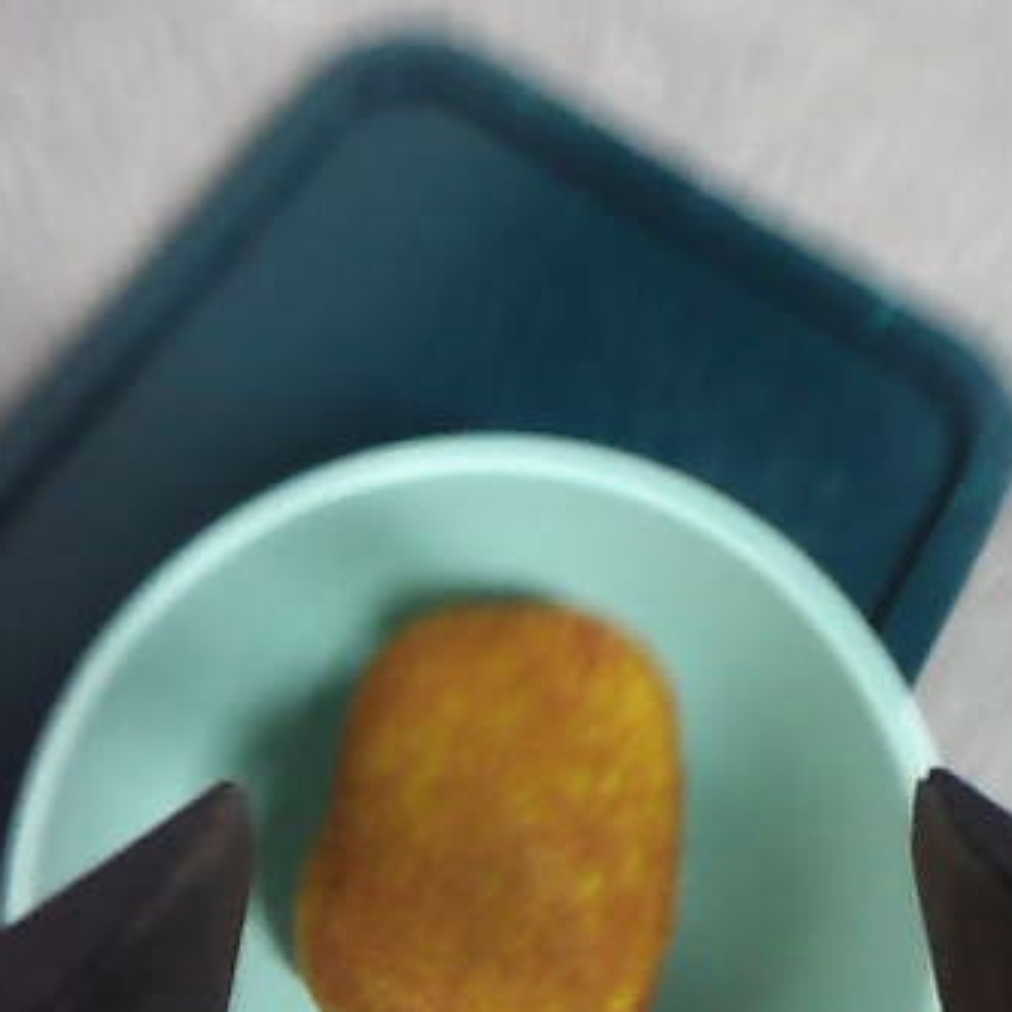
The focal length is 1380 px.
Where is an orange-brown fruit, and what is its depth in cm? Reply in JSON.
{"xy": [496, 846], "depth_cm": 19.0}
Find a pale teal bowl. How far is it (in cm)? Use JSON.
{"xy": [809, 758], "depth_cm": 21.1}
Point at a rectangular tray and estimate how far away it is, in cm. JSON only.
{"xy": [445, 268], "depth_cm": 27.9}
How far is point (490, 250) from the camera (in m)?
0.28
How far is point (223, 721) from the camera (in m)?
0.23
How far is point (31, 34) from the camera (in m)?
0.29
